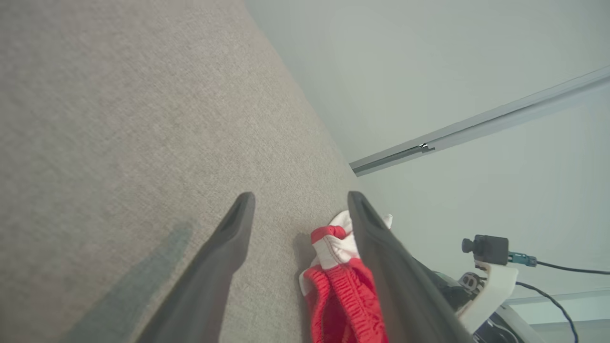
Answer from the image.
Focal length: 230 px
Which one's nearer, pixel (295,144) or the garment at (342,296)?
The garment at (342,296).
Which one's nearer, pixel (95,245) or pixel (352,308)?
Pixel (95,245).
Which one's nearer, pixel (193,275) or pixel (87,41)?
Pixel (193,275).
What distance is pixel (90,58) from the camera at?
4.4 inches.
Please give distance of pixel (193,275) from the garment at (342,296).
5.1 inches.
If I'm looking through this camera, how far away is pixel (140,254)?
4.1 inches.
Estimate the real-world distance between pixel (140,254) and pixel (295,144).
6.8 inches.
